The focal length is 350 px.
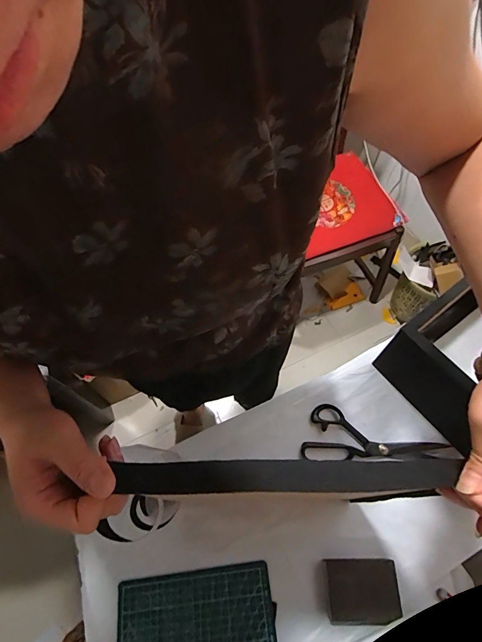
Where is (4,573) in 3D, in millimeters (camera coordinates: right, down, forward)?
(-796, 850, 1194)

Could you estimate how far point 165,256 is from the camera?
236 millimetres

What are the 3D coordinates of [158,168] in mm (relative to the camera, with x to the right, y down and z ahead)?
(-44, -81, 189)

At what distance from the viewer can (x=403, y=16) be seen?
243 millimetres

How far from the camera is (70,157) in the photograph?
16.8cm

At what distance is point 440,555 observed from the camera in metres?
0.528

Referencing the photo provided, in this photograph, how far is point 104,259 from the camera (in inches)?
8.97

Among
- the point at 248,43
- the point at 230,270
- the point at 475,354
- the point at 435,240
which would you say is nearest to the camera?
the point at 248,43

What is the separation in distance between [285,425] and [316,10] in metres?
0.575

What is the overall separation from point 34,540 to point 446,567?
1390 mm

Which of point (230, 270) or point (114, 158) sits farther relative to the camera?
point (230, 270)

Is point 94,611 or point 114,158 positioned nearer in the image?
point 114,158

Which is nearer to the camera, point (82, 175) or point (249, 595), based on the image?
point (82, 175)

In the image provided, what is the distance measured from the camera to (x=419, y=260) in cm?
143.8

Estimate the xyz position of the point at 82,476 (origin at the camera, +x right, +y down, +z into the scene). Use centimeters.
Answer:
(-11.2, 10.9, 24.9)

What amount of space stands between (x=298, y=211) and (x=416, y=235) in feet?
5.299

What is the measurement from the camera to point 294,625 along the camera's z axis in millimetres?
494

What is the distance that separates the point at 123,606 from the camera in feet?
1.658

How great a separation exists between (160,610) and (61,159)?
23.49 inches

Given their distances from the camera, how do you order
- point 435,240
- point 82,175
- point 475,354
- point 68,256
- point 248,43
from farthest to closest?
point 435,240 → point 475,354 → point 68,256 → point 82,175 → point 248,43

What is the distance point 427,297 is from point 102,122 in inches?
56.43

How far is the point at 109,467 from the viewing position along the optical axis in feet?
0.837

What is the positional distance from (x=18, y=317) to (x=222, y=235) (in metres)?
0.164
